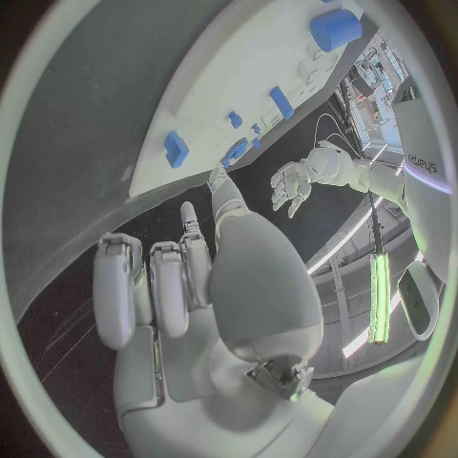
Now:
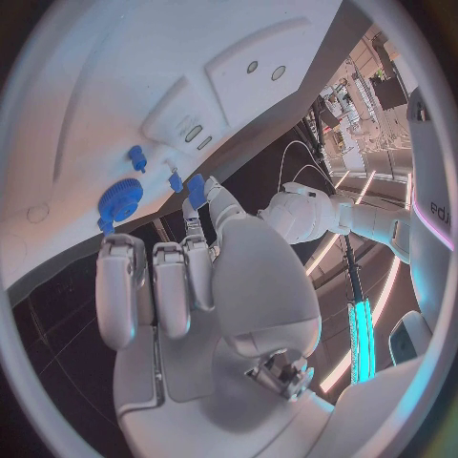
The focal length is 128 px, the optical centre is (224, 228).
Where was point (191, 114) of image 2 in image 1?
[275, 112]
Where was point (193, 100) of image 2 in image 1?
[277, 107]
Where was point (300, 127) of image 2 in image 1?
[330, 101]
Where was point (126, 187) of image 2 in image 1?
[241, 141]
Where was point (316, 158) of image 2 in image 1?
[344, 128]
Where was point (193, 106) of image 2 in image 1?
[276, 109]
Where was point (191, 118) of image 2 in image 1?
[274, 113]
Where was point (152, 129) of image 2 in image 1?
[263, 118]
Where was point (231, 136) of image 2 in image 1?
[283, 117]
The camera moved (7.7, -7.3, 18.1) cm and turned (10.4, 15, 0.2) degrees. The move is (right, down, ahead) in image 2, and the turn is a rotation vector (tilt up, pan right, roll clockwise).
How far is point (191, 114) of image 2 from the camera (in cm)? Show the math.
Same point in image 1: (275, 112)
Lens distortion: too large to triangulate
Depth by eye ≈ 10.3 cm
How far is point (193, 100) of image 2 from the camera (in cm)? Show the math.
Same point in image 1: (277, 107)
Lens distortion: too large to triangulate
Depth by eye ≈ 9.1 cm
